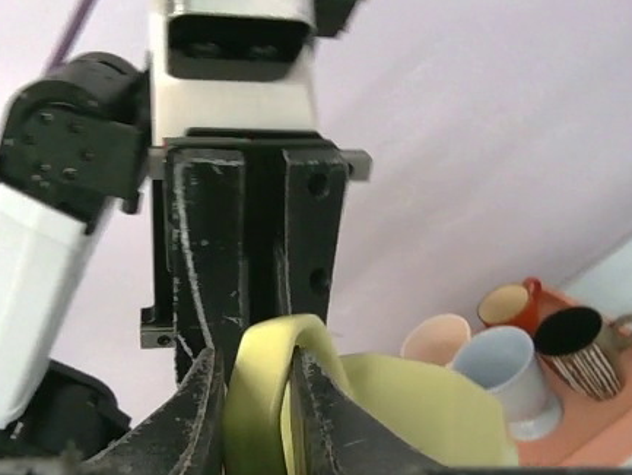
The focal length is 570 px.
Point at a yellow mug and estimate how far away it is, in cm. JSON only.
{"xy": [431, 407], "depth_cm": 16.4}
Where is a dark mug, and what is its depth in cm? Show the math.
Pixel: (580, 345)
Opposite edges: (569, 387), (597, 311)
Span in the image = √((597 − 569)² + (387 − 311)²) = 81 px
Physical span ≈ 7.8 cm
Depth = focal length × physical span / span in the image = 570 × 7.8 / 81 = 54.9 cm
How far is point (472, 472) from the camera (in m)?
0.034
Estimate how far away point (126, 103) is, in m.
0.276
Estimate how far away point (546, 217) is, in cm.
75.8
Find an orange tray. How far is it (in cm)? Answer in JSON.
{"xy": [603, 433], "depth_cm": 52.0}
